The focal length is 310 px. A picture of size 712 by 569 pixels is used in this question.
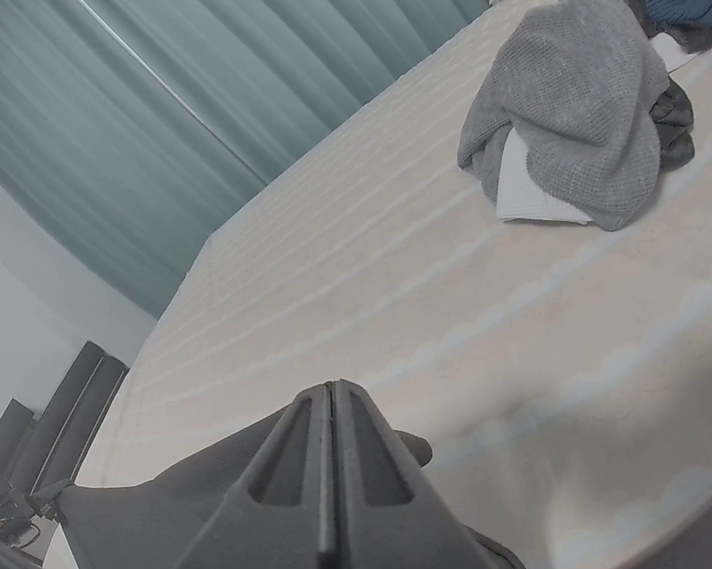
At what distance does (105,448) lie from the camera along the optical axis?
56.2 centimetres

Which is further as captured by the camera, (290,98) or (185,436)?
(290,98)

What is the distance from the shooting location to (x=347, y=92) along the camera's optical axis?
113.9 cm

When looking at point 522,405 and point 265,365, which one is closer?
point 522,405

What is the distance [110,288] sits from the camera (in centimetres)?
199.9

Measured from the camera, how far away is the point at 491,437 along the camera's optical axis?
0.174 m

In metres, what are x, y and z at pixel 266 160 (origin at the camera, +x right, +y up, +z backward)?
(-0.423, 0.582, -1.337)

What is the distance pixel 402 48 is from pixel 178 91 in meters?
1.038

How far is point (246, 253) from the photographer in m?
0.782

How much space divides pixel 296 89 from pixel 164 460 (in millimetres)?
1323

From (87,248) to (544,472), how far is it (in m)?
2.545

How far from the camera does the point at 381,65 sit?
1069 mm

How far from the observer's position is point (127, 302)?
2091 millimetres

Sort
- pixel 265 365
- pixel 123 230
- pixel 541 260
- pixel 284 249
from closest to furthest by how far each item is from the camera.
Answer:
pixel 541 260 → pixel 265 365 → pixel 284 249 → pixel 123 230

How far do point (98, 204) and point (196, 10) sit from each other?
131.1cm

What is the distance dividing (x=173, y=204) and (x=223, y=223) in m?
0.317

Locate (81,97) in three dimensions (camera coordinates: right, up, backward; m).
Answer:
(-1.421, 0.912, -1.016)

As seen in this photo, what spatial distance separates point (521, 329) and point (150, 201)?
1895 millimetres

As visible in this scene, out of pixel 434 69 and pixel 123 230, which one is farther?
pixel 123 230

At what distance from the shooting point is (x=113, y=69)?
960 millimetres

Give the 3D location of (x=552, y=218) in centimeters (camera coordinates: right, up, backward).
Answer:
(15.1, 4.5, -21.2)

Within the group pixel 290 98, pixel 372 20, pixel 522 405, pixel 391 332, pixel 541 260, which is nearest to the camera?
pixel 522 405

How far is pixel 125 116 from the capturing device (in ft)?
3.738
